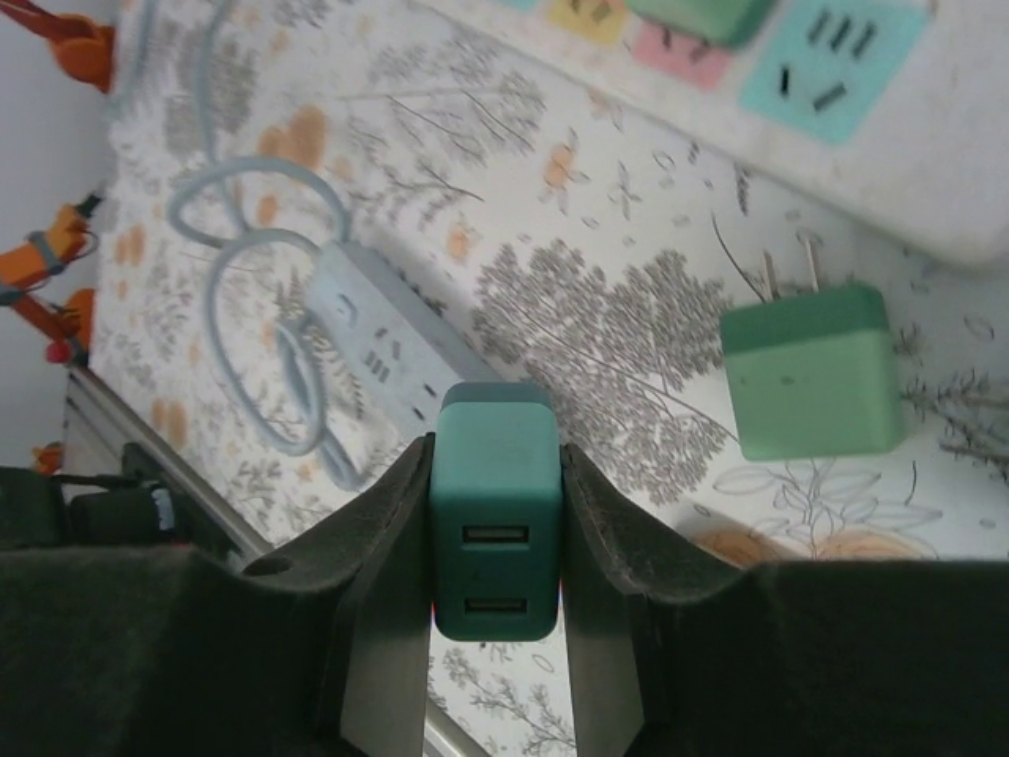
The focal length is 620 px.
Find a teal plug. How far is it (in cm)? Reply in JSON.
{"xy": [497, 513], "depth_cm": 11.6}
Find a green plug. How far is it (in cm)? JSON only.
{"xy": [803, 371], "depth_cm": 16.7}
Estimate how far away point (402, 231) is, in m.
0.317
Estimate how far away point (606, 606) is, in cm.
7.9
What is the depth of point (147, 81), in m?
0.540
